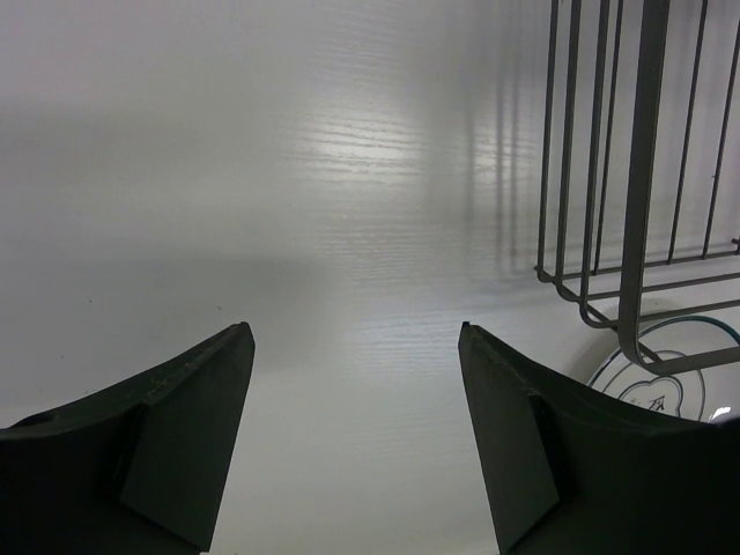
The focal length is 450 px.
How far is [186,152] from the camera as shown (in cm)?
22.7

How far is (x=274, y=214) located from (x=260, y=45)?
84 millimetres

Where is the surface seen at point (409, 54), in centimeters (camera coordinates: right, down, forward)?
(1.9, -12.0, 24.3)

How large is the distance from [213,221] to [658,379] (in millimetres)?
342

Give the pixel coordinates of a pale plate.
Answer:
(682, 387)

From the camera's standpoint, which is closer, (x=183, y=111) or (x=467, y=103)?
(x=183, y=111)

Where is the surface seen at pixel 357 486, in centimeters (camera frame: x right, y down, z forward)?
(-1.1, 14.0, 30.4)

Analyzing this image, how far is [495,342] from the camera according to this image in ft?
0.401

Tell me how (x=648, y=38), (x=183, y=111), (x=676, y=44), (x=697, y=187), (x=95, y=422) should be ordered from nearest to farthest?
(x=95, y=422) < (x=648, y=38) < (x=183, y=111) < (x=676, y=44) < (x=697, y=187)

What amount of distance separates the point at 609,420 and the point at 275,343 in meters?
0.216

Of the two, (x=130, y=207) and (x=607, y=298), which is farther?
(x=607, y=298)

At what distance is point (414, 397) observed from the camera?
11.74 inches

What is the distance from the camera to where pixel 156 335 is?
9.66 inches

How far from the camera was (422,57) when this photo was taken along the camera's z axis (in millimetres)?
245

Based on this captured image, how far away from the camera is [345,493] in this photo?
30.3 centimetres

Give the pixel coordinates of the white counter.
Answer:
(231,174)

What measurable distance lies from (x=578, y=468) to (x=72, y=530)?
0.244 ft

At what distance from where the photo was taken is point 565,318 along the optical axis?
314 millimetres

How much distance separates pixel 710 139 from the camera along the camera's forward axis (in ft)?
0.996

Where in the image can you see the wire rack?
(642,174)
